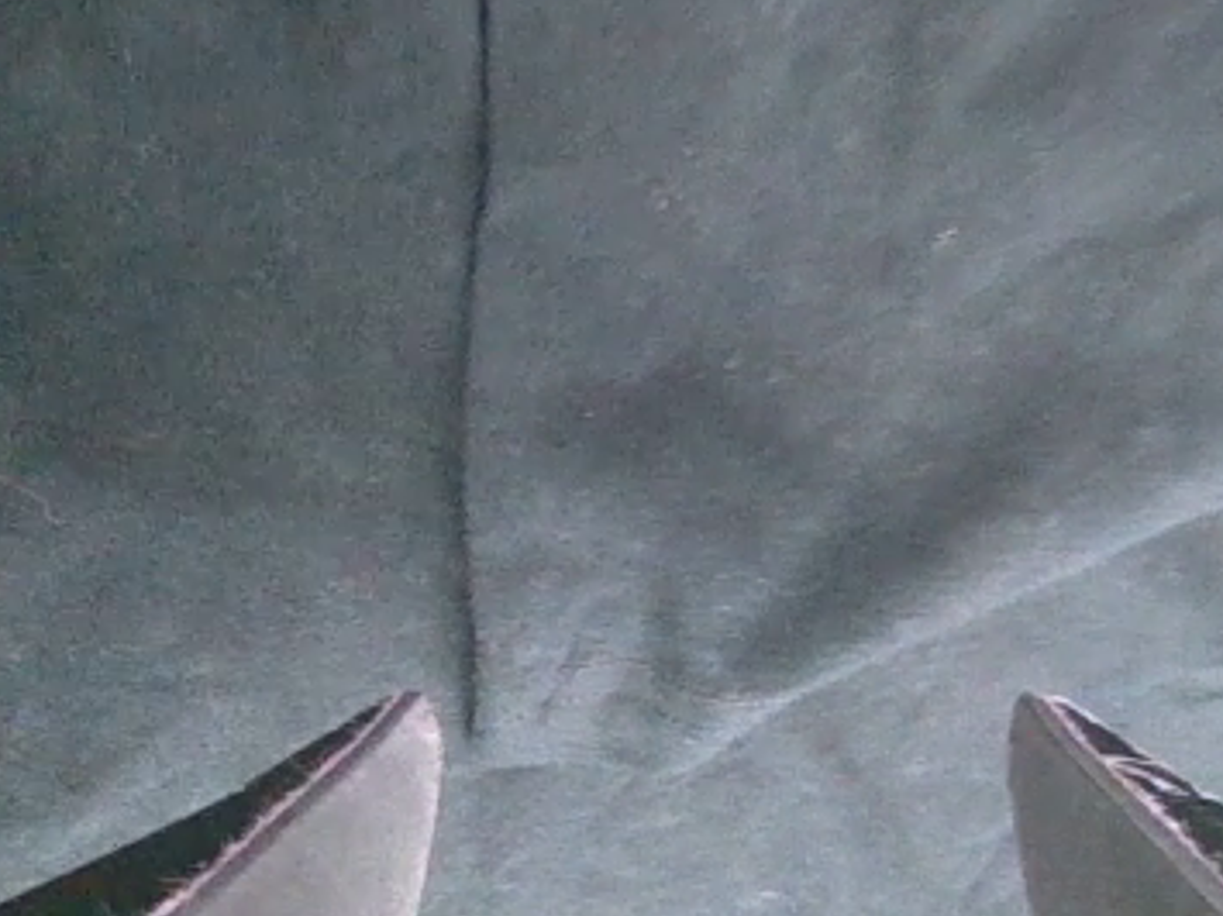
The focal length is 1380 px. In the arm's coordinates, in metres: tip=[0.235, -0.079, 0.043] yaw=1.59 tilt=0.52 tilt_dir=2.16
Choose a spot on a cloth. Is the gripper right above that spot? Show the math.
Cloth: at (704, 249)
Spot straight below the gripper: (604, 566)
Offset right in the image ≈ 0.015 m
Offset up in the image ≈ 0.039 m
Image right, in the arm's axes = (cos(yaw), sin(yaw)) = (cos(1.59), sin(1.59)) = (-0.019, 1.000)
Image up, in the arm's axes = (-sin(yaw), cos(yaw)) = (-1.000, -0.019)
Move = offset right × image right + offset up × image up = 0.015 × (-0.019, 1.000) + 0.039 × (-1.000, -0.019) = (-0.039, 0.014) m
New position = tip + move = (0.235, -0.079) + (-0.039, 0.014) = (0.196, -0.065) m
Distance to move = √((-0.039)² + 0.014²) = 0.041 m
Lined up (within 0.02 m)? 0.041 ≥ 0.02, so no
